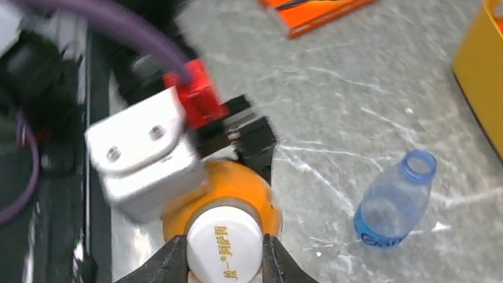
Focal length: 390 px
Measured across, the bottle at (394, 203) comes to 5.8 cm.
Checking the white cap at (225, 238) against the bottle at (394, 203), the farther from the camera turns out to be the bottle.
